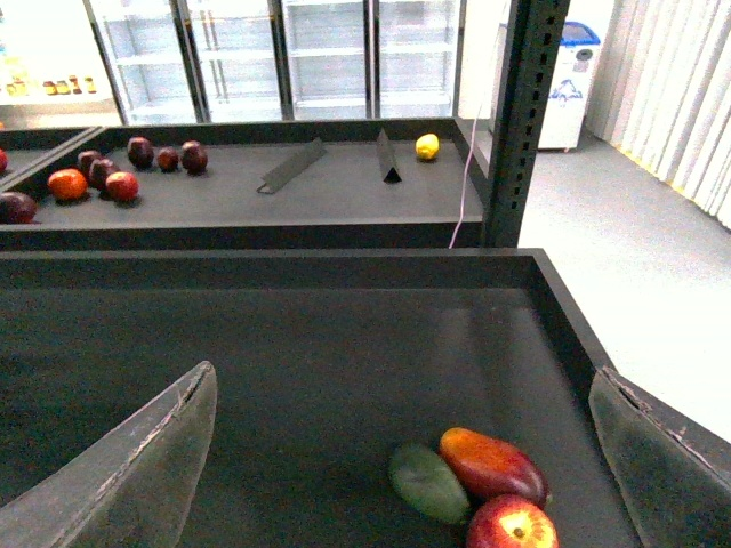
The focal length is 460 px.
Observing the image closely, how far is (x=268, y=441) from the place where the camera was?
56.1cm

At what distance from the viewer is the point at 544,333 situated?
726mm

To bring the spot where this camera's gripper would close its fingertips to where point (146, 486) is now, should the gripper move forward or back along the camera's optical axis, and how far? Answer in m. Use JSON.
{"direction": "back", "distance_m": 0.028}

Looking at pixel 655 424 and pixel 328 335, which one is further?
pixel 328 335

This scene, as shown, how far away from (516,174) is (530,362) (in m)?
0.304

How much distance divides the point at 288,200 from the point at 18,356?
0.662 meters

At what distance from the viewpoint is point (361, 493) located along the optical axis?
498mm

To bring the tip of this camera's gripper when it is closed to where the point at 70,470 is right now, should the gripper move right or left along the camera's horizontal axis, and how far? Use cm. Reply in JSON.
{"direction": "left", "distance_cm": 5.2}

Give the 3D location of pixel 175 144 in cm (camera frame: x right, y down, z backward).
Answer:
(-65.1, -46.3, -154.6)

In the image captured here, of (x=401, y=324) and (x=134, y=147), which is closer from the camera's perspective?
(x=401, y=324)

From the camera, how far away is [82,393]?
24.87 inches

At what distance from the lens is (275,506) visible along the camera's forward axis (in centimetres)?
49.0

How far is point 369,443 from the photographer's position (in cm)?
55.5

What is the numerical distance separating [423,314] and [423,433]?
0.246 m

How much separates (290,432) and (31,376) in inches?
16.06

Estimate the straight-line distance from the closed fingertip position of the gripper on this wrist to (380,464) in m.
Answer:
0.470

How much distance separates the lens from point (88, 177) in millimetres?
1256

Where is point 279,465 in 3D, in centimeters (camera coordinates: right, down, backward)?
(-10.2, 21.8, -53.3)

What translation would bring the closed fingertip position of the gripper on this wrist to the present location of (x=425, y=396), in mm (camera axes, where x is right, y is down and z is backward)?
(73, 137, -520)

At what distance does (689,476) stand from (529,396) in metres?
0.584

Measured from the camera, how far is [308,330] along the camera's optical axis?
0.741 metres

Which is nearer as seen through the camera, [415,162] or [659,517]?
[659,517]

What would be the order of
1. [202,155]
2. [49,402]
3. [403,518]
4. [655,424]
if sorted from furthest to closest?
[202,155] > [49,402] > [403,518] > [655,424]

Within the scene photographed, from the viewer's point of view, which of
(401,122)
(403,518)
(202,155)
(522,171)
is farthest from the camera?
(401,122)

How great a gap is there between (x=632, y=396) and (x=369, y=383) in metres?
0.571

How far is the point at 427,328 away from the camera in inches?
29.28

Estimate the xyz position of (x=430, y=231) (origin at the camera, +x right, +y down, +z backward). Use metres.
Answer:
(0.126, -0.095, -0.894)
